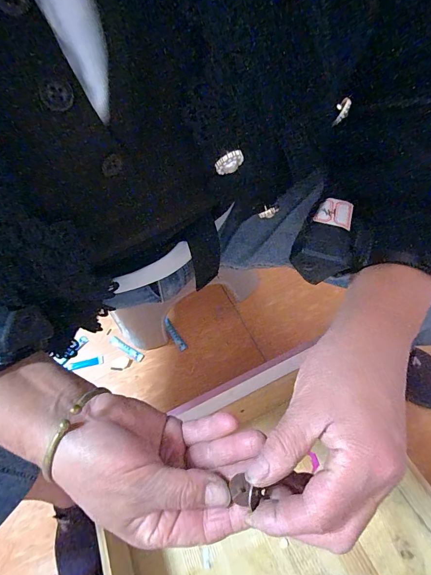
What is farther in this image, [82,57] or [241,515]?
[241,515]

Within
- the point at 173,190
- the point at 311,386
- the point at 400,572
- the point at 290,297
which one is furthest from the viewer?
the point at 290,297

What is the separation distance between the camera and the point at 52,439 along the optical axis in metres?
0.197

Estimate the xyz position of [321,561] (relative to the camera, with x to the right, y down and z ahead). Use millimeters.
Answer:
(150, 385, 468)

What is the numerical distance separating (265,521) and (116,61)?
0.371 metres

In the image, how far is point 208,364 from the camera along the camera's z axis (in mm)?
678

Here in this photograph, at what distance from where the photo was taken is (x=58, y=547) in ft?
1.825

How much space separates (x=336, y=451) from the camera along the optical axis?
0.163m

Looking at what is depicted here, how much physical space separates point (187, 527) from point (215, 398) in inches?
12.36

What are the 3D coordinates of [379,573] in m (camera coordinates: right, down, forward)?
(0.221, 0.385, 0.448)

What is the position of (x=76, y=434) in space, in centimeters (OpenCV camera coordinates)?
(-8.1, 8.6, 19.9)

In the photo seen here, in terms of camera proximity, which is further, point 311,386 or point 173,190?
point 173,190

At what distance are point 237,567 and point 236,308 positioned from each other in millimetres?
426

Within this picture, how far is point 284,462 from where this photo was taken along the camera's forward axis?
0.175m

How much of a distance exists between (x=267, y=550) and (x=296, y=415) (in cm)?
44.0

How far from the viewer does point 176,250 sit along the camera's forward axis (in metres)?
0.326

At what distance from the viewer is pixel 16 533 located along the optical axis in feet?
1.891

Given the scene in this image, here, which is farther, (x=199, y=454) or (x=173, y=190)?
(x=173, y=190)

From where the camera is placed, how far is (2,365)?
0.237 meters

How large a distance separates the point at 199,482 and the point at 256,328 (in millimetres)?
513

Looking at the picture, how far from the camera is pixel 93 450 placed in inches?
7.56

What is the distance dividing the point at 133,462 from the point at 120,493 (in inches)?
0.63

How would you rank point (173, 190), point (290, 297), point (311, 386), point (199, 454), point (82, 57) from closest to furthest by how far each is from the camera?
point (82, 57)
point (311, 386)
point (199, 454)
point (173, 190)
point (290, 297)
